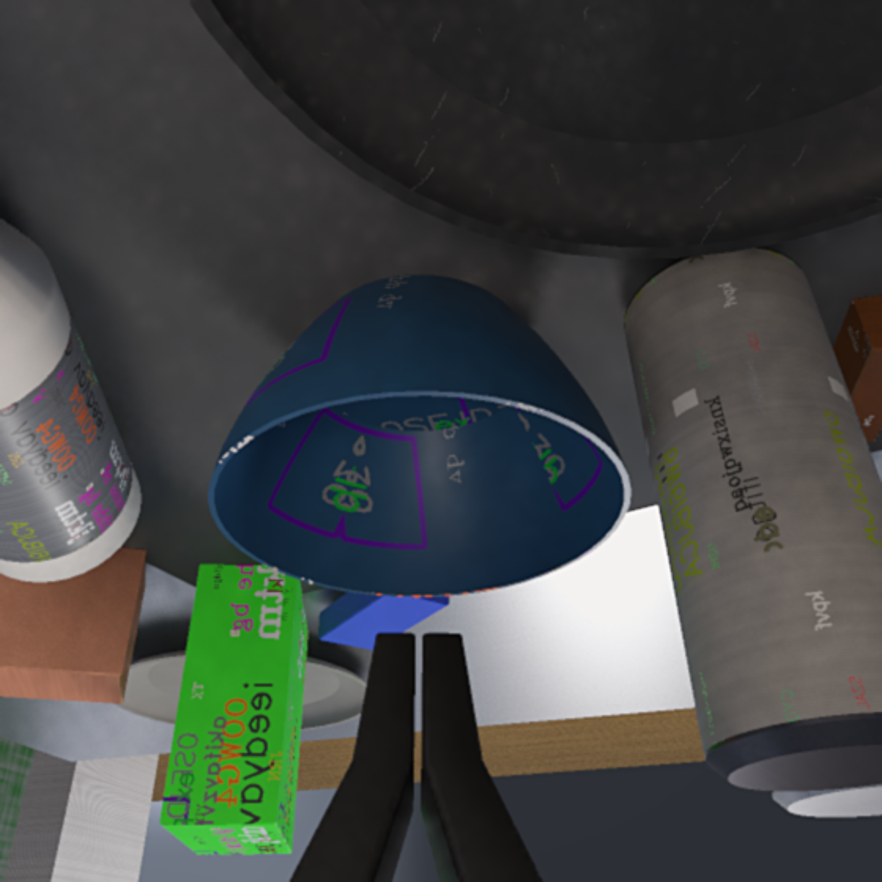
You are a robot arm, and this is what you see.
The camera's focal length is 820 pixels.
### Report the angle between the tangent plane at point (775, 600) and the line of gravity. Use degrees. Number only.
0

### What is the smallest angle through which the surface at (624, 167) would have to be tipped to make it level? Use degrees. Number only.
20

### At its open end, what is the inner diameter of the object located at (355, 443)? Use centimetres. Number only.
11.3

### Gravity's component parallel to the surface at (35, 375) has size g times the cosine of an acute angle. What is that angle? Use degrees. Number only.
29

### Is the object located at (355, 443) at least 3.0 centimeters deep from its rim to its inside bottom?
yes

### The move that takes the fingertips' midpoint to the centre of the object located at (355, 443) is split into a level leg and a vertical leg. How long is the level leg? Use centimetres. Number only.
7.7

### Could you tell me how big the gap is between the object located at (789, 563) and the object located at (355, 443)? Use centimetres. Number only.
0.6

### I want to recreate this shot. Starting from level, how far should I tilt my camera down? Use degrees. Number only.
34

